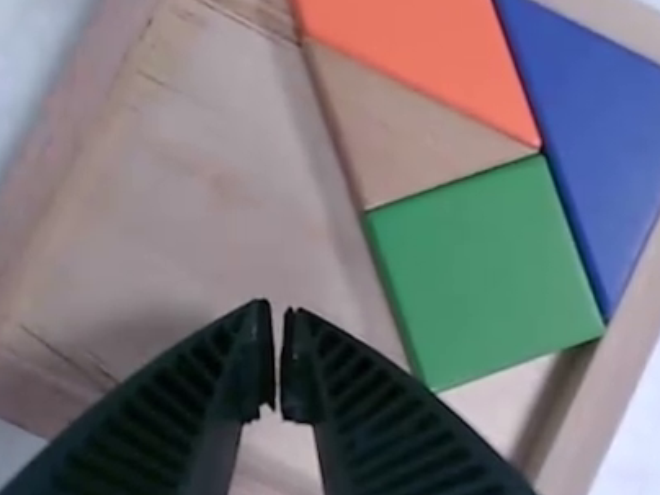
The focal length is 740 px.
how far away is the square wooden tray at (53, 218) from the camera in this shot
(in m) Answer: Maybe 0.139 meters.
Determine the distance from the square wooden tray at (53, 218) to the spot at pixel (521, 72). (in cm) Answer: It comes to 9.2 centimeters.
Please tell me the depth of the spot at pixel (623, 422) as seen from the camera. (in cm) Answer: 14.6 centimeters or so.
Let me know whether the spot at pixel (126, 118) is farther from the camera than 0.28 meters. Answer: No.
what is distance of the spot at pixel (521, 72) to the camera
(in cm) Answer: I'd say 13.9 centimeters.
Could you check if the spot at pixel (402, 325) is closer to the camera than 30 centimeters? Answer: Yes.
